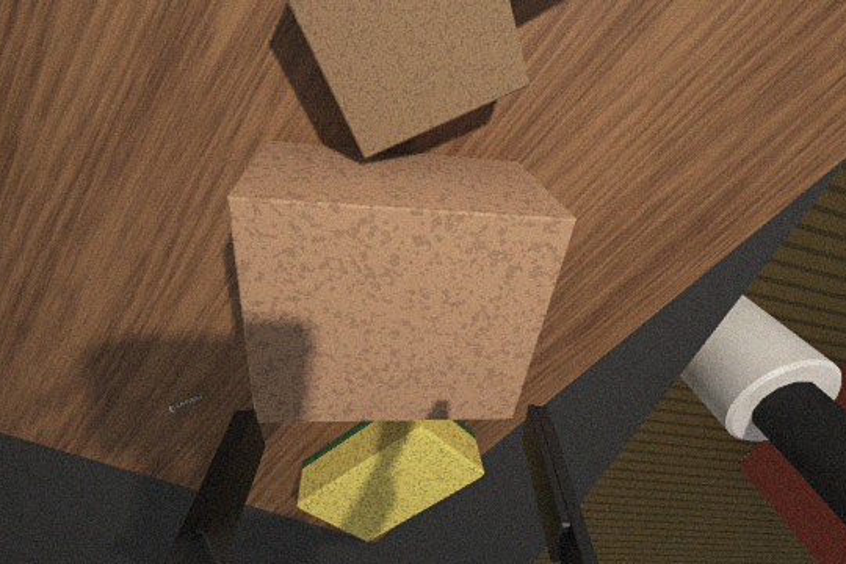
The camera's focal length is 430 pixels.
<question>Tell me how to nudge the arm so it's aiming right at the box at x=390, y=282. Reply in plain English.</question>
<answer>3 millimeters left and 19 millimeters up in the gripper's frame.</answer>
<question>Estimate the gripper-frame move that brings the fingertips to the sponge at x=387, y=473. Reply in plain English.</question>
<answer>Approximately 15 millimeters left, 158 millimeters down and 91 millimeters forward.</answer>
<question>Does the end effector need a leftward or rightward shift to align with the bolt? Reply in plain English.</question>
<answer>Hmm, left.</answer>
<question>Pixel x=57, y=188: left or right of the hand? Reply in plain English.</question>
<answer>From what I can see, left.</answer>
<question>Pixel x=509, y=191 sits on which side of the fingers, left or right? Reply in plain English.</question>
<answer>From what I can see, right.</answer>
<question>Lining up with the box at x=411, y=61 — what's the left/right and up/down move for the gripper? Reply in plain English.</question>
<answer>Adjust 6 millimeters right and 92 millimeters up.</answer>
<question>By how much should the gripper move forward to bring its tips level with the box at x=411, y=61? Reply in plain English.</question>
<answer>Roughly 94 millimeters ahead of the tips.</answer>
